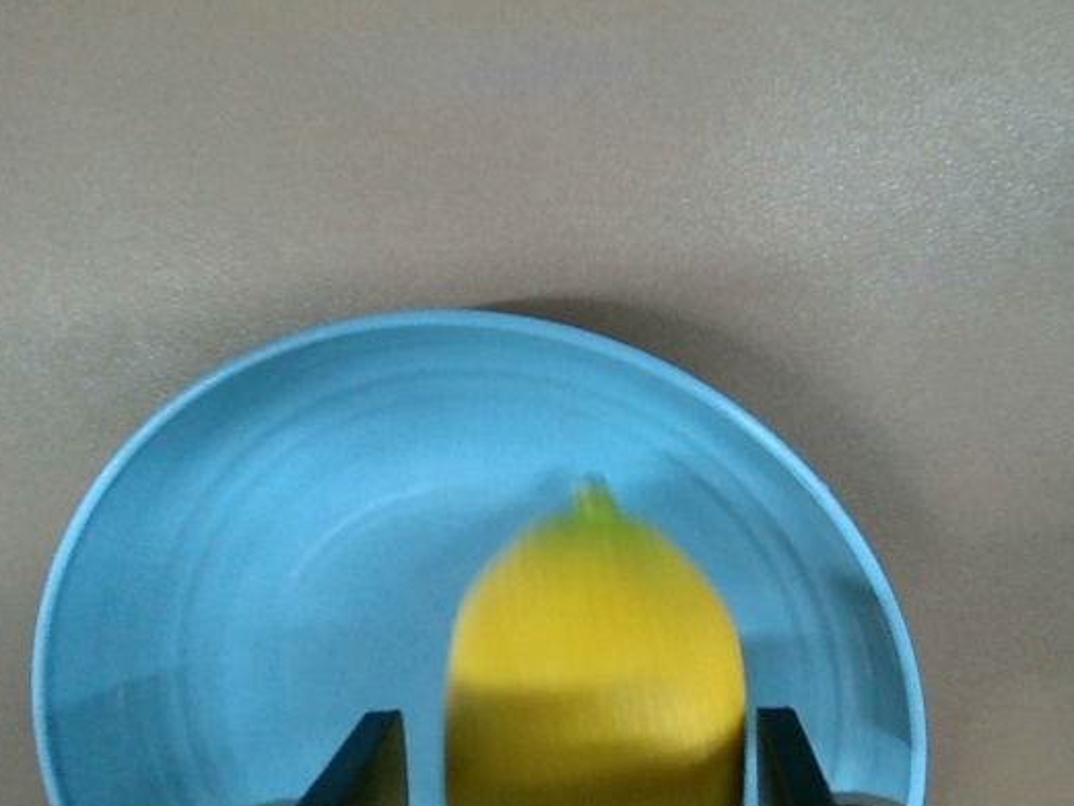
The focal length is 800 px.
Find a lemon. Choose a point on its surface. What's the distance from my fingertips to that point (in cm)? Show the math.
Where the fingertips would meet: at (580, 735), depth: about 16.4 cm
Lemon: at (592, 722), depth: about 13.7 cm
Forward = object depth - fingertip depth = 13.7 - 16.4 = -2.7 cm
Right of the fingertips: about 0.4 cm
Down from the fingertips: about -1.2 cm
Straight-line distance = sqrt(forward^2 + right^2 + down^2) = sqrt((-2.7)^2 + 0.4^2 + (-1.2)^2) = 3.0 cm
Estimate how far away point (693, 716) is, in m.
0.14
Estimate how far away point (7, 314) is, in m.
0.19
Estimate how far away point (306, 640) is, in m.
0.20
